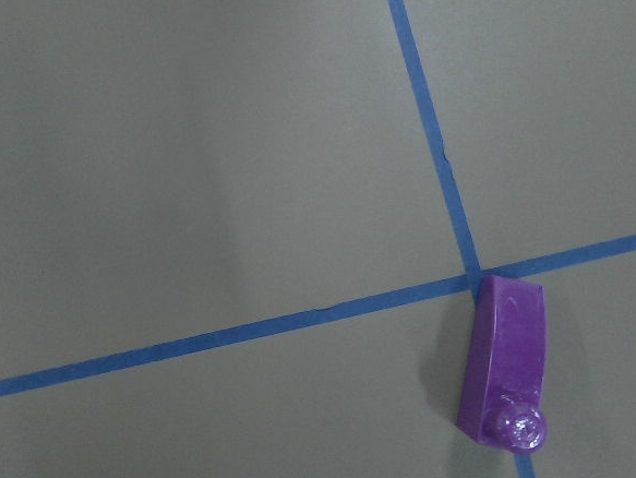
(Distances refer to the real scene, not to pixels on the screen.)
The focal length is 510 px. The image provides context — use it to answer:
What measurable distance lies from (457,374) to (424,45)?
21.5cm

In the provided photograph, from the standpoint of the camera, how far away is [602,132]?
0.335m

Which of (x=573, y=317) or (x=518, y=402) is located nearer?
(x=518, y=402)

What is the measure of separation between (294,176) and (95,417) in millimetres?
195

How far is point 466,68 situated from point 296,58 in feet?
0.370

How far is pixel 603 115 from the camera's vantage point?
336 millimetres

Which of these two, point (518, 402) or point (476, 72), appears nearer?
point (518, 402)

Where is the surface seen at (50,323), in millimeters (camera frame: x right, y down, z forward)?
(-168, 53, 316)

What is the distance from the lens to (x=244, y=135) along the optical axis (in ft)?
1.088

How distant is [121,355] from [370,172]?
0.195 meters

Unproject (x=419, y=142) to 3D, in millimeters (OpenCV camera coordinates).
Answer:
(66, -63, 333)

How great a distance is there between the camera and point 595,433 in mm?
311

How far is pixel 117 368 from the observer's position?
1.026 ft

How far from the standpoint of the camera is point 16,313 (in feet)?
1.038

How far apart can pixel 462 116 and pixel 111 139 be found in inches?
9.04

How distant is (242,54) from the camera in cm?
33.8

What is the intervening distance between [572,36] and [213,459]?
35.9 cm

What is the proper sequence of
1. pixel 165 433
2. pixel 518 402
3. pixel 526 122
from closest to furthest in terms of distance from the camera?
pixel 518 402 → pixel 165 433 → pixel 526 122

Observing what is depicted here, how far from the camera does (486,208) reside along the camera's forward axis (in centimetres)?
32.8

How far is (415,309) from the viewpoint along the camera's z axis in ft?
1.048

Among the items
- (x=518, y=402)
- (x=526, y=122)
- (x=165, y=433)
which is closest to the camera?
(x=518, y=402)

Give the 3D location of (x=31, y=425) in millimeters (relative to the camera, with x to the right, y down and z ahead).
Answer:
(-177, 115, 308)

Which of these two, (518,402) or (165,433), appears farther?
(165,433)
